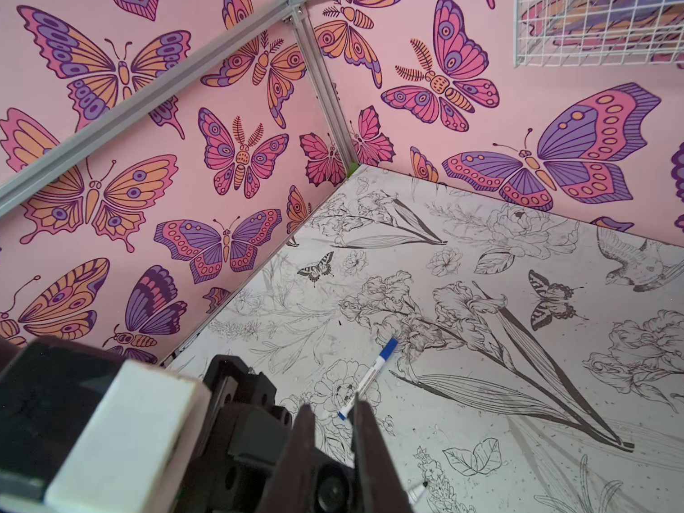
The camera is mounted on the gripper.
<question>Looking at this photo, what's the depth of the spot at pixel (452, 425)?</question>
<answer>40.5 cm</answer>
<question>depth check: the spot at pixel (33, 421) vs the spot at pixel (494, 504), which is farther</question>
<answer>the spot at pixel (494, 504)</answer>
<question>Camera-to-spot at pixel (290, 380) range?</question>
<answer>52.3 cm</answer>
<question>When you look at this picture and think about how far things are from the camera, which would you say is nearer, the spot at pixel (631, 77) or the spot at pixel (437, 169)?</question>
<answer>the spot at pixel (631, 77)</answer>
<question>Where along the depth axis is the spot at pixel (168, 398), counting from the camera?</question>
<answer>7.6 cm</answer>
